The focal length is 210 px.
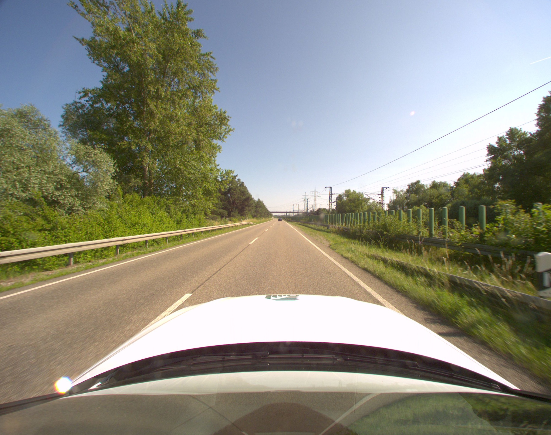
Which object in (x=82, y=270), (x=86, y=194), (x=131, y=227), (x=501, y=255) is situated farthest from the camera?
(x=86, y=194)

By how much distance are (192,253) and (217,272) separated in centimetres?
417

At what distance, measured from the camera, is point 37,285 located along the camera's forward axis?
4898mm

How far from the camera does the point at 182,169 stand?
17603mm

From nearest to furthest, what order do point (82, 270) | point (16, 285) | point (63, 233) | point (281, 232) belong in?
point (16, 285) < point (82, 270) < point (63, 233) < point (281, 232)

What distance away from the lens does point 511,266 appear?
546cm

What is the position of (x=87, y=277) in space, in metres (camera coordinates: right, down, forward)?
(-5.14, 1.61, 5.54)

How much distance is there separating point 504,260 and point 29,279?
42.7 ft

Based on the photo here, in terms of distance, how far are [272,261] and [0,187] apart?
1045cm

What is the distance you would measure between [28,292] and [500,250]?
11828mm

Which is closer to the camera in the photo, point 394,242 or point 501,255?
point 501,255

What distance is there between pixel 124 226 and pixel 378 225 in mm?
14898

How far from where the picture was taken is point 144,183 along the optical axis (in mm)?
19304

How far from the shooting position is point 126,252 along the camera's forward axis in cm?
992

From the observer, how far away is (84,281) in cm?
519

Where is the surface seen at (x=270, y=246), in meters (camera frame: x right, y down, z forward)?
(-0.48, 1.58, 10.90)

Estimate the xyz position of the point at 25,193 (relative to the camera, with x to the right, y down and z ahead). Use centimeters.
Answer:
(-1410, -127, 1145)

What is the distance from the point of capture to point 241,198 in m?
68.7

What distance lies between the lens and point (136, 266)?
6.73m

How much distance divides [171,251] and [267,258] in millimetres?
5152

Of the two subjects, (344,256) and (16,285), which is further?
(344,256)

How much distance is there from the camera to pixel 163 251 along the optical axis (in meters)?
9.90
